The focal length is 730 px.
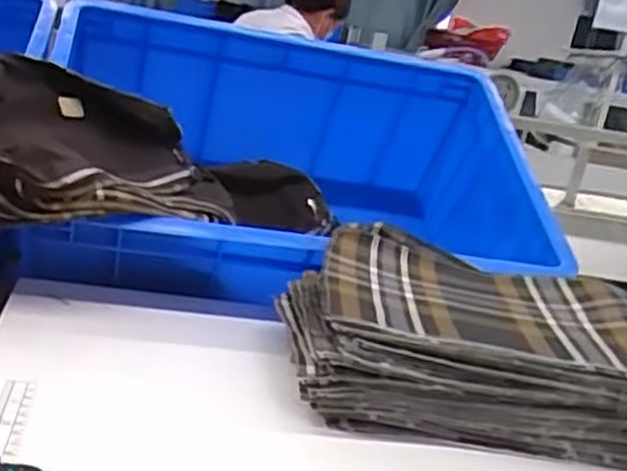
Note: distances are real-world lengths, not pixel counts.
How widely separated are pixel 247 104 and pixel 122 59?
6.44 inches

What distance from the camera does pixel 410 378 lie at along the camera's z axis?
0.51 m

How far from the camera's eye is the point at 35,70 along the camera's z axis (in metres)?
0.63

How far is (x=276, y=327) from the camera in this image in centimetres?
63.0

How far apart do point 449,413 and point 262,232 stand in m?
0.22

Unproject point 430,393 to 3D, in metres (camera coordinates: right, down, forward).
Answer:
(0.082, 0.112, 0.517)

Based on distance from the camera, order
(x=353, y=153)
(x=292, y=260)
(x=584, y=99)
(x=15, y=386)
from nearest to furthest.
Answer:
(x=15, y=386), (x=292, y=260), (x=353, y=153), (x=584, y=99)

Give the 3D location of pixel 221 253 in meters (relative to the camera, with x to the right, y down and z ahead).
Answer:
(-0.082, 0.016, 0.641)

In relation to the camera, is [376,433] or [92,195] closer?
[376,433]

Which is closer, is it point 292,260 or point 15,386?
point 15,386

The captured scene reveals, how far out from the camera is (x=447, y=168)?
0.98m

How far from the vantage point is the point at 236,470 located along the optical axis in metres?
0.50

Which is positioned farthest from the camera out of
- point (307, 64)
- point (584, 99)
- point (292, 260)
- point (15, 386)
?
point (584, 99)

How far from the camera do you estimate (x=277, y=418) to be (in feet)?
1.66

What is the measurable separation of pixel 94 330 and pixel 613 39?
6.283ft

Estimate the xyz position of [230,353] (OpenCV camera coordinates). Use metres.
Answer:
(-0.066, 0.093, 0.567)

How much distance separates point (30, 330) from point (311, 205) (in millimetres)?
369

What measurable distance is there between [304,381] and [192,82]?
0.50 meters

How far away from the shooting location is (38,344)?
1.765ft

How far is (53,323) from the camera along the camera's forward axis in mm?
556

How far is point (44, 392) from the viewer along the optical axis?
0.52 meters

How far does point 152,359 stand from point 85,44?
45.7 centimetres
